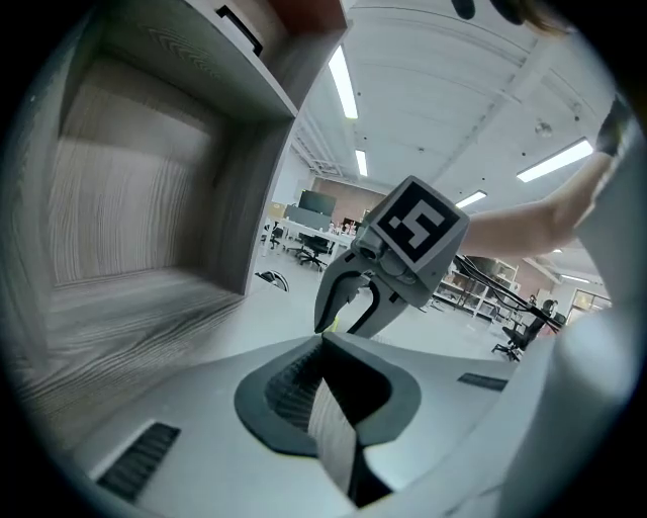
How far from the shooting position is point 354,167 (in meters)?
3.921

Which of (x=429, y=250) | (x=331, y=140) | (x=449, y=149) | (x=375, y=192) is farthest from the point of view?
(x=375, y=192)

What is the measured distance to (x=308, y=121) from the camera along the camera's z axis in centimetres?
239.7

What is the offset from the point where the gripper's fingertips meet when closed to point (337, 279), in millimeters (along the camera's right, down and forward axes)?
(11, -24, 73)

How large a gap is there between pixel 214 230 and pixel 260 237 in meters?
0.088

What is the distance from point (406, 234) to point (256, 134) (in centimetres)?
24.3

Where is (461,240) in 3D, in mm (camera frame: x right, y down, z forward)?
(102, -11, 89)

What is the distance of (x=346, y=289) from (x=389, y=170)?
4352mm

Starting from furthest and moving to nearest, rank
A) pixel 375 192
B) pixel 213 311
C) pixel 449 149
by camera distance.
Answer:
pixel 375 192 > pixel 449 149 > pixel 213 311

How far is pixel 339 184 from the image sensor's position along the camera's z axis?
176.94 inches

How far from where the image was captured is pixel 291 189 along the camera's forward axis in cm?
422.9

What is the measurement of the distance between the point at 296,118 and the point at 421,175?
13.875 feet

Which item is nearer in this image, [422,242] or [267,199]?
[422,242]

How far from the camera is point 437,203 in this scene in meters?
0.100

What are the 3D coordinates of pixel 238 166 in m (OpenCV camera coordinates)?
(-0.126, -0.135, 0.195)

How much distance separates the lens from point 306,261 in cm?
316.3

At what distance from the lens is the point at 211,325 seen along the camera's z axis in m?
0.139

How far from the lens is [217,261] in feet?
0.715

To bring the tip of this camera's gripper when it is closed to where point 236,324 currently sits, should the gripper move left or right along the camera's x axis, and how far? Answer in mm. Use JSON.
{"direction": "left", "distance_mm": 108}

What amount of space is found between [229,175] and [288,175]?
4330 millimetres

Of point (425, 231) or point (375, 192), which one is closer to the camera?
point (425, 231)

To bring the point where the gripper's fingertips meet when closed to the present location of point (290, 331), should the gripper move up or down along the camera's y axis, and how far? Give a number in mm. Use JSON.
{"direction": "down", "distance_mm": 43}

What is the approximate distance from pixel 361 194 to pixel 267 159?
468.7 centimetres

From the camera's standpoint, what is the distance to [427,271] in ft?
0.348

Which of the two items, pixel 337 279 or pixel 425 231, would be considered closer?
pixel 425 231

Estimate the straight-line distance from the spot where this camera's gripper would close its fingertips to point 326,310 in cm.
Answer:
7.2

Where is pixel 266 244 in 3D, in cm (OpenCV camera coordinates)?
(-99.1, -20.0, 263.5)
